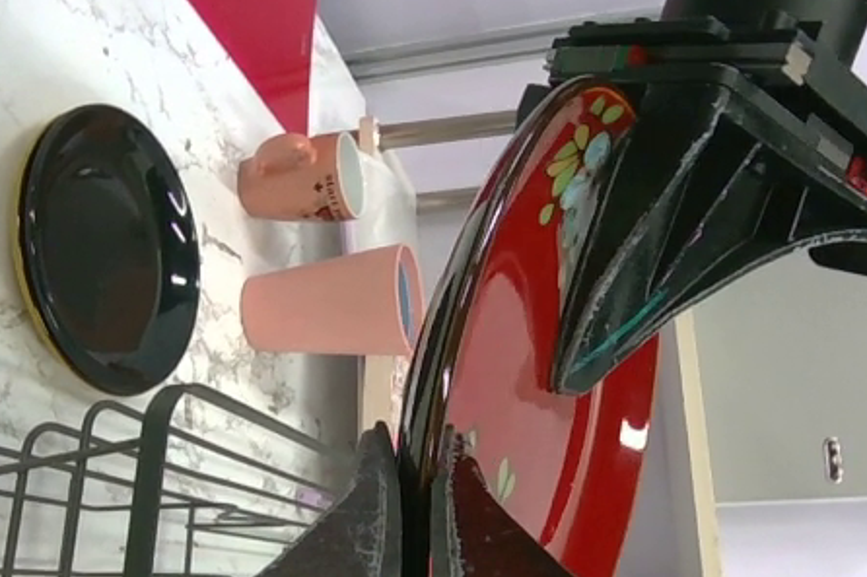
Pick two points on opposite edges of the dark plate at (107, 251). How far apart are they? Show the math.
Actual size ≈ 14.7 cm
Edges: (107, 105), (107, 391)
Size in pixels = 391 − 105 = 286 px
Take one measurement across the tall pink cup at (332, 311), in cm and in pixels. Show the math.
Actual size ≈ 7.0 cm
Edges: (332, 259), (332, 352)
Size in pixels = 352 − 259 = 93 px
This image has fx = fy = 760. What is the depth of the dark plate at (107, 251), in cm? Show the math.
Depth = focal length × actual size / size in pixels = 760 × 14.7 / 286 = 39.1 cm
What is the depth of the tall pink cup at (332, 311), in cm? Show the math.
Depth = focal length × actual size / size in pixels = 760 × 7.0 / 93 = 57.2 cm
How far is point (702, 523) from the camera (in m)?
0.607
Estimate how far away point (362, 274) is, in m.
0.552
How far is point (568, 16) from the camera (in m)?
0.922
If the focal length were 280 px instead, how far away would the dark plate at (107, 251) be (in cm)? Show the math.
Depth = focal length × actual size / size in pixels = 280 × 14.7 / 286 = 14.4 cm
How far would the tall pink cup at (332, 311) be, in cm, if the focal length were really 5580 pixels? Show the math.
Depth = focal length × actual size / size in pixels = 5580 × 7.0 / 93 = 420.0 cm
